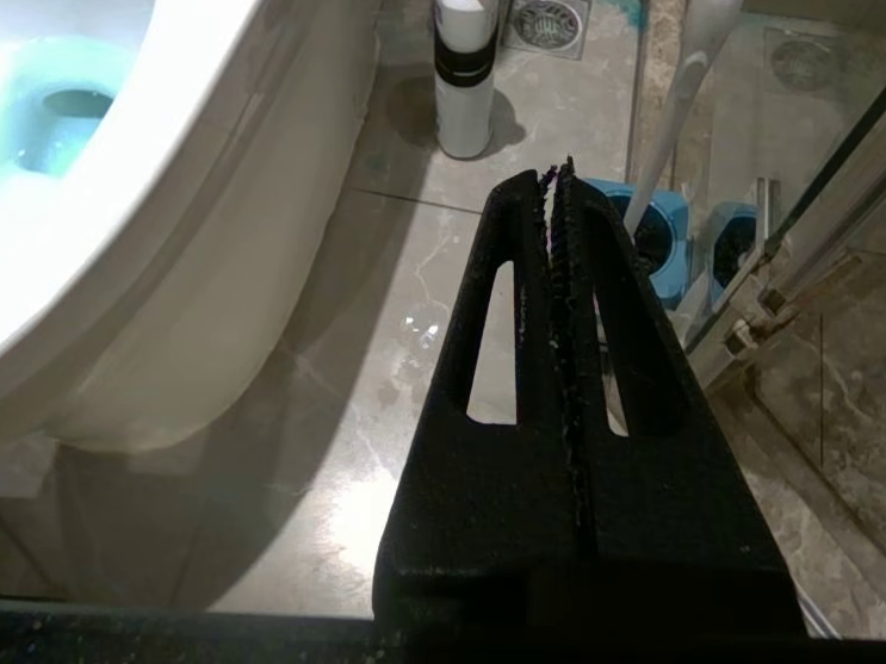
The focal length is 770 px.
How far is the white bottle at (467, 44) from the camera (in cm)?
70.7
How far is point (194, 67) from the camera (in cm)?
40.1
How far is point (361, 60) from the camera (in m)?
0.853
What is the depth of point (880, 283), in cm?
79.9
